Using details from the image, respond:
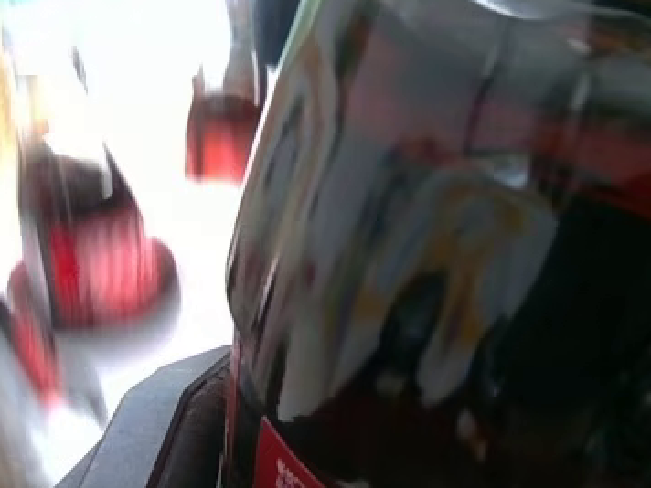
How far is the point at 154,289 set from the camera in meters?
0.28

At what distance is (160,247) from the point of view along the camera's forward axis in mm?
290

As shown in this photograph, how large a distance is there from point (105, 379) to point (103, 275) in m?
0.04

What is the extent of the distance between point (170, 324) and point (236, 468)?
226 mm

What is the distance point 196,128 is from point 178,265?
9.4 cm

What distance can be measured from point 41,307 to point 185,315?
54 mm

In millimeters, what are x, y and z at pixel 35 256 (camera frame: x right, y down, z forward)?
(-105, 5, 267)

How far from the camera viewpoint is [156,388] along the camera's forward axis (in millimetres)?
78

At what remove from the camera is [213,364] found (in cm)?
8.1

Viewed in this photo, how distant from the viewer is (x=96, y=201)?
26.8 cm

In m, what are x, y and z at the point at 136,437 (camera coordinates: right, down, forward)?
(-0.019, 0.019, 0.071)

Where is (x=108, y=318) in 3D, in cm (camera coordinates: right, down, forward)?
(-8.0, 2.9, 27.2)

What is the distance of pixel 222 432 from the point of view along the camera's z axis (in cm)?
8.1

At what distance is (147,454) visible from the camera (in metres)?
0.07

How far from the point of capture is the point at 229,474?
2.82 inches

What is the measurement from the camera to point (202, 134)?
1.211 ft
